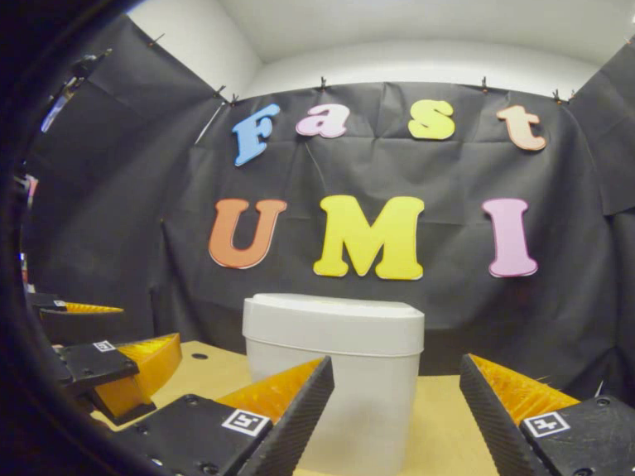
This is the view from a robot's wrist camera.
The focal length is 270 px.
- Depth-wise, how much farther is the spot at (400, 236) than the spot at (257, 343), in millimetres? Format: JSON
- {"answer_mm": 536}
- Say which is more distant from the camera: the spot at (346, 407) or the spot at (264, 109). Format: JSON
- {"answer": "spot at (264, 109)"}
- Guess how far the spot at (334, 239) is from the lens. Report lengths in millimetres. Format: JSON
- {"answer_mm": 844}
